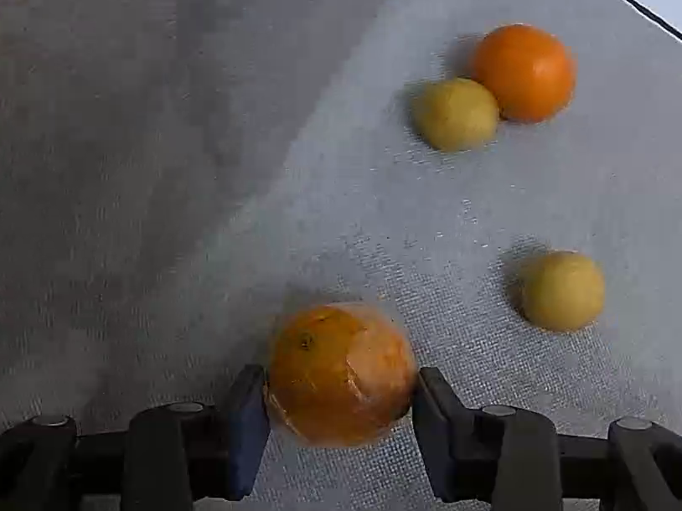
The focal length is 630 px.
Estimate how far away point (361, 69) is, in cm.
22.6
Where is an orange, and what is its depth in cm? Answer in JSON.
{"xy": [524, 65], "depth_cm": 21.1}
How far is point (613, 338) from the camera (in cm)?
21.3
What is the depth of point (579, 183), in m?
0.23
